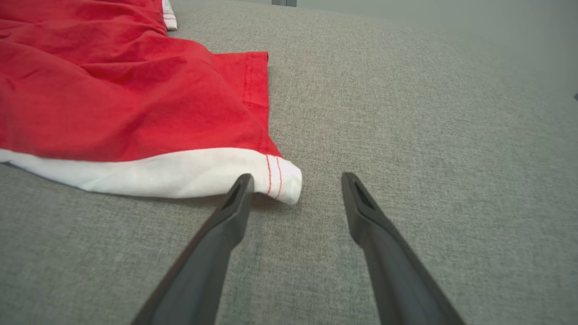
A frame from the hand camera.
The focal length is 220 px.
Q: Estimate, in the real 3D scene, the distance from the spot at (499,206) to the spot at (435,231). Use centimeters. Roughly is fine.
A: 5 cm.
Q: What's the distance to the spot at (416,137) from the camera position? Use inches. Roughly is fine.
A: 6 in.
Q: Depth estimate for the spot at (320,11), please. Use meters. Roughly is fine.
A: 0.31 m.
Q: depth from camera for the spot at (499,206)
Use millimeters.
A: 131 mm.
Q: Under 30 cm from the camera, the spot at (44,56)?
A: Yes.
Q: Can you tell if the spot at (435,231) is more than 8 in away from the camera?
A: No.
